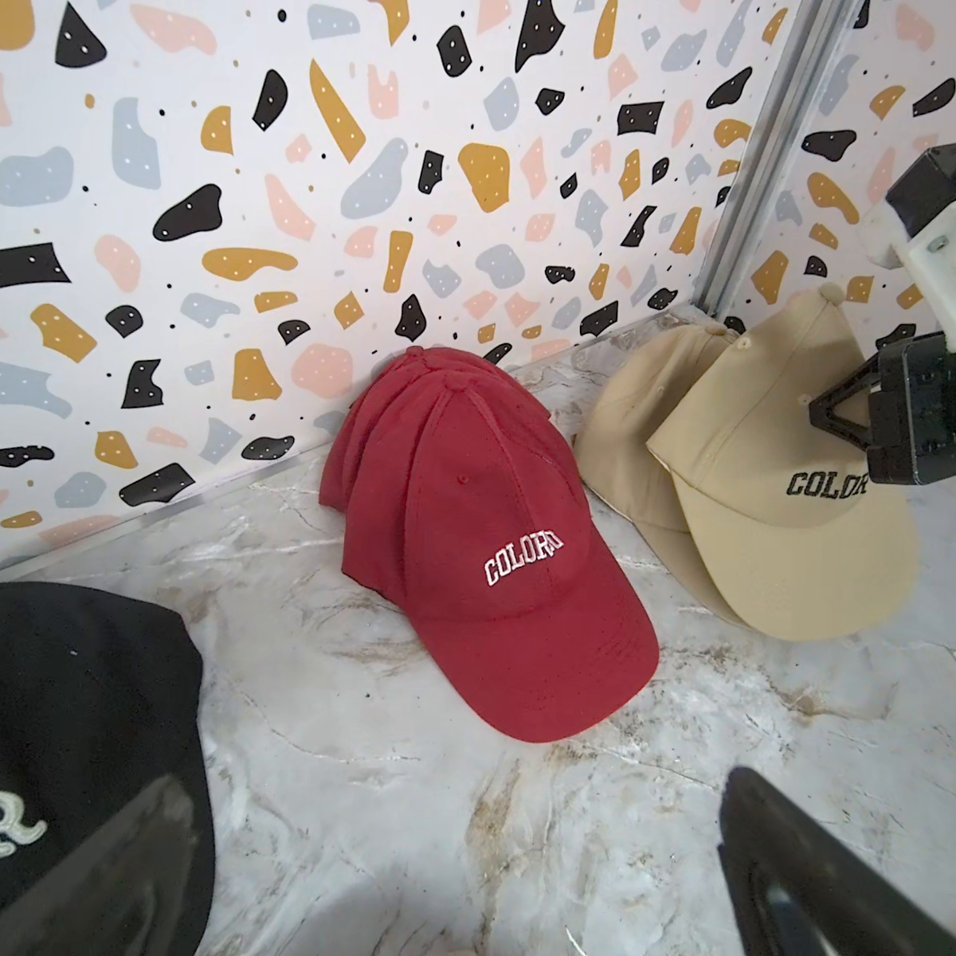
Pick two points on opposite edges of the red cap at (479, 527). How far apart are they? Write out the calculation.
True span ≈ 24.5 cm
Edges: (377, 419), (635, 693)
Span in pixels = √((635 − 377)² + (693 − 419)²) = 376 px
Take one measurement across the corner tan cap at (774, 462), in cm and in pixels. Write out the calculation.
True span ≈ 21.0 cm
Edges: (736, 343), (830, 636)
Span in pixels = √((830 − 736)² + (636 − 343)²) = 308 px
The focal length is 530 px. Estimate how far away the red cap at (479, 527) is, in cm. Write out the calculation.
Distance = focal length × true span / span in pixels = 530 × 24.5 / 376 = 34.5 cm
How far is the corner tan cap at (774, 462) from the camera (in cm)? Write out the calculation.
Distance = focal length × true span / span in pixels = 530 × 21.0 / 308 = 36.1 cm
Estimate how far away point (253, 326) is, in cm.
41.6
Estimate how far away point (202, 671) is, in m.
0.376
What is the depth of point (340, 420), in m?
0.520
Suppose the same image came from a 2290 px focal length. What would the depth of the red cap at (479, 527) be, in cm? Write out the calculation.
Distance = focal length × true span / span in pixels = 2290 × 24.5 / 376 = 149.2 cm
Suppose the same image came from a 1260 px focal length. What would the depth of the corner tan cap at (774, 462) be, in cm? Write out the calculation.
Distance = focal length × true span / span in pixels = 1260 × 21.0 / 308 = 85.9 cm
